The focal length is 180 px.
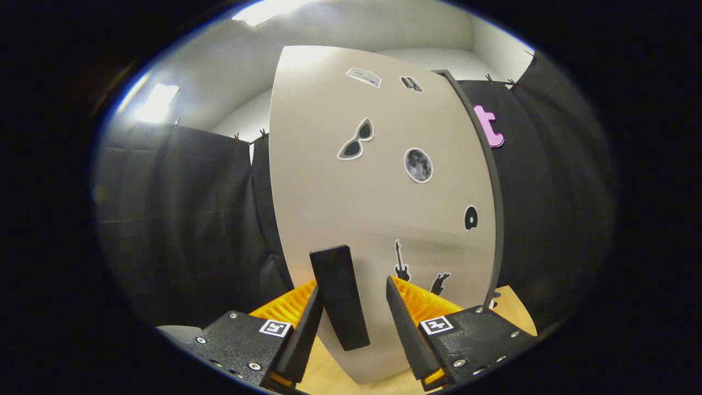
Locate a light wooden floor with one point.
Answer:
(516, 312)

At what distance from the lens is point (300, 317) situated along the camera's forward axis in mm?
86

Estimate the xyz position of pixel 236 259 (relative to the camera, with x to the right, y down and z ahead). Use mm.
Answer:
(-748, 396, 914)

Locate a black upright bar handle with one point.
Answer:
(339,296)

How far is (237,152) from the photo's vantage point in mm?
1113

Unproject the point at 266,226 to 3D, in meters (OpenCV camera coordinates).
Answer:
(-0.605, 0.169, 1.120)

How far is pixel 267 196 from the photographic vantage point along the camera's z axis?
3.726 feet

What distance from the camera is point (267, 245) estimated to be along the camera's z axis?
110.8 cm

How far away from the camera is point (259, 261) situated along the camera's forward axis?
1.030 meters

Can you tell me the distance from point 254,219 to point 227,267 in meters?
0.432

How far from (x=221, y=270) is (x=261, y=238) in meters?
0.391

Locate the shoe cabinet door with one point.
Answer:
(329, 192)

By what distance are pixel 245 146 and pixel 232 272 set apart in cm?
106.8

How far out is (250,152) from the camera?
4.011 feet

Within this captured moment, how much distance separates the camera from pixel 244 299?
827 millimetres

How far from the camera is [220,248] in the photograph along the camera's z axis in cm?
84.7

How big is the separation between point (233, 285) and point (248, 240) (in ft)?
1.202
